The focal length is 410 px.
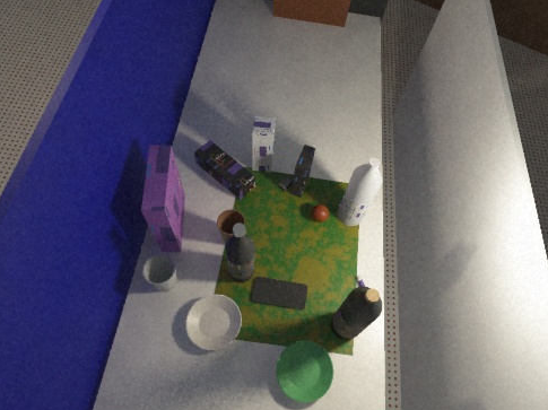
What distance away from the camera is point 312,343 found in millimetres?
1147

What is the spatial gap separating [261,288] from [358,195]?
0.393 m

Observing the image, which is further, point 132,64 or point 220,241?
point 220,241

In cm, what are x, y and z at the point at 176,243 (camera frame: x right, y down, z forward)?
(-27.8, 11.0, 121.8)

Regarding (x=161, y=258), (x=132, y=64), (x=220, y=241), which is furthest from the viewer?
(x=220, y=241)

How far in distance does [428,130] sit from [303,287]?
97.9cm

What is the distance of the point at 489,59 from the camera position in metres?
1.269

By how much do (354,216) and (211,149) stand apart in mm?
514

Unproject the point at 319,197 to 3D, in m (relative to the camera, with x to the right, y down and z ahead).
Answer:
(0.154, -0.027, 1.392)

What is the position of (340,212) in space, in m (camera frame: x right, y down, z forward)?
(0.217, 0.026, 1.325)

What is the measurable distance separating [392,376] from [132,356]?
1.122m

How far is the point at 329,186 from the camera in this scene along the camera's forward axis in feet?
4.636

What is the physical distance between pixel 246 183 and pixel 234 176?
47 millimetres

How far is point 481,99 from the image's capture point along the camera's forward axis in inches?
50.83

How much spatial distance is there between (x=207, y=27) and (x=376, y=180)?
3.769ft

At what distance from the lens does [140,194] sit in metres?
1.261

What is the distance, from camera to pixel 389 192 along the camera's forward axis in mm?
2179

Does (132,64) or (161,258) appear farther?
(161,258)

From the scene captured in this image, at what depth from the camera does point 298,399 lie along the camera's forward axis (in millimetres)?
1081

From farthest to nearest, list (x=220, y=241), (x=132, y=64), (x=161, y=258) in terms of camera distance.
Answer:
(x=220, y=241) → (x=161, y=258) → (x=132, y=64)

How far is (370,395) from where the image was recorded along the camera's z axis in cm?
111.1

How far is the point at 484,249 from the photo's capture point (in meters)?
1.166
